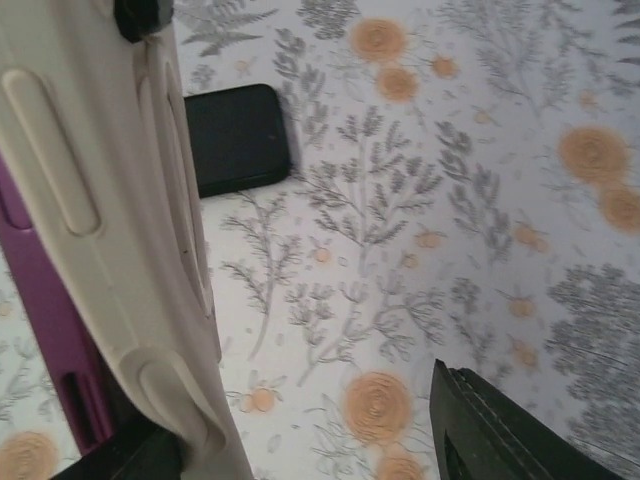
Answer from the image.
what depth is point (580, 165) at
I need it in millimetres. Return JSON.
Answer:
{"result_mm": 285}
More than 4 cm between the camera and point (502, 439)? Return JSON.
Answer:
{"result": true}
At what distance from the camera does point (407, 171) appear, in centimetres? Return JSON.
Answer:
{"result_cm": 28.9}
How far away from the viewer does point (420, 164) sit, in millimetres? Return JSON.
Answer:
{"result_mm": 290}
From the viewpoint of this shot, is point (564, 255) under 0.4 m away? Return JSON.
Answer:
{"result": true}
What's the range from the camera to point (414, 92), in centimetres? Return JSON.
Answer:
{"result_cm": 30.8}
